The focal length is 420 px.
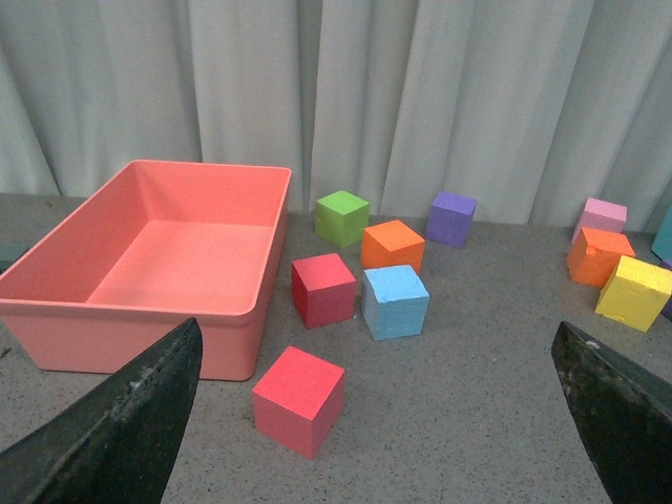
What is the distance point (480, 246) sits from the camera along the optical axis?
2.234 ft

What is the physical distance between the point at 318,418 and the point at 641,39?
0.662 meters

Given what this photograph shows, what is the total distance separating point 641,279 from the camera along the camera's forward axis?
518 mm

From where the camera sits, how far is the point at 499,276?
0.613m

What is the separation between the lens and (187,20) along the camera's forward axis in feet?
2.002

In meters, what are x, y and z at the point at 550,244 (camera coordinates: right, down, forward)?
(0.361, -0.024, 0.699)

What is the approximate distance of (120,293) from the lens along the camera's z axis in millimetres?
534

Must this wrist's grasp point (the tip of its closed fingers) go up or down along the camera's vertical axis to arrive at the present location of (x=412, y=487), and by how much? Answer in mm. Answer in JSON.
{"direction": "down", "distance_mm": 174}

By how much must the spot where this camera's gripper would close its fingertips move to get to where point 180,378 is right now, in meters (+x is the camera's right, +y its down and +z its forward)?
(-0.042, 0.006, -0.016)

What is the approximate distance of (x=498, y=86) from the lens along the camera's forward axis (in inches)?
24.82

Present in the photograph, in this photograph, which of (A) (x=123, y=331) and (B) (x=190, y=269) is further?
(B) (x=190, y=269)

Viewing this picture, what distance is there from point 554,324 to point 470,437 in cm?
22.3

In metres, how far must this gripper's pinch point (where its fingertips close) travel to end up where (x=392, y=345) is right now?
0.397

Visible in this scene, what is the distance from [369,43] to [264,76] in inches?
6.43

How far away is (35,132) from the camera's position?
2.306 ft

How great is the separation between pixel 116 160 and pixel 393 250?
1.700 ft

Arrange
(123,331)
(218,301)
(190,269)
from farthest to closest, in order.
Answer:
(190,269)
(218,301)
(123,331)

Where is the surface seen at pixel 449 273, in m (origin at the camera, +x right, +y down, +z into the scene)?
(0.168, 0.022, 0.614)

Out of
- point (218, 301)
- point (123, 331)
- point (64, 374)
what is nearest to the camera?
point (123, 331)

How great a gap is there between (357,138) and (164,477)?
646 mm

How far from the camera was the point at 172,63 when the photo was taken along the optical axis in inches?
24.96

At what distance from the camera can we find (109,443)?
65 mm

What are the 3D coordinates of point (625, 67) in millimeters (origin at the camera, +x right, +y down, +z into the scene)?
(421, -277, 602)

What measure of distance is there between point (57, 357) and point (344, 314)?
30.6 cm

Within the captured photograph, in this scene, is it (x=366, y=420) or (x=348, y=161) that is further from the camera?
(x=348, y=161)

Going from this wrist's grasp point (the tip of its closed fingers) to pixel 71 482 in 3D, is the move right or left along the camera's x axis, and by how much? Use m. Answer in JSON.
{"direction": "left", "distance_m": 0.047}

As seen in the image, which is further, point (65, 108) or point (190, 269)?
point (65, 108)
